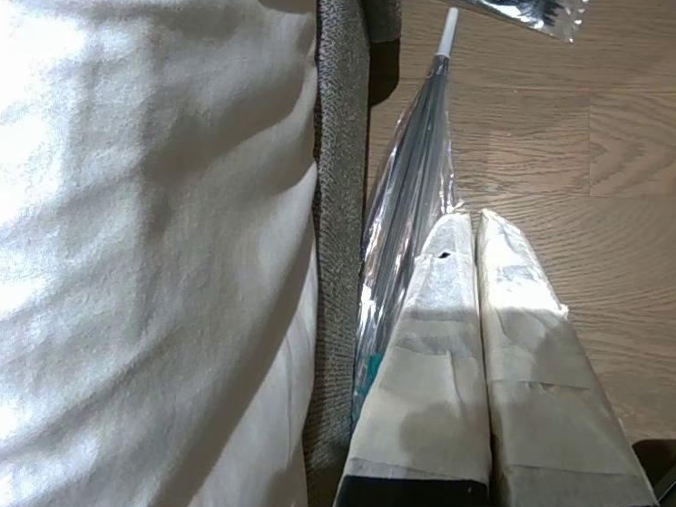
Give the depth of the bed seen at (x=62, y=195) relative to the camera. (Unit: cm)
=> 15.1 centimetres
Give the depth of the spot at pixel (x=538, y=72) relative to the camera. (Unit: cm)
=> 70.0 centimetres
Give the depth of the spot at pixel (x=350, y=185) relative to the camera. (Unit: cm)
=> 48.2 centimetres
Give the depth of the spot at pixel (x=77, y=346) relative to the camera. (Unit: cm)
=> 15.3 centimetres
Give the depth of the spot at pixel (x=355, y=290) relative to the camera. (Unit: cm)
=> 51.3 centimetres
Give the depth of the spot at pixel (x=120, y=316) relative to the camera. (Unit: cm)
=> 16.4 centimetres
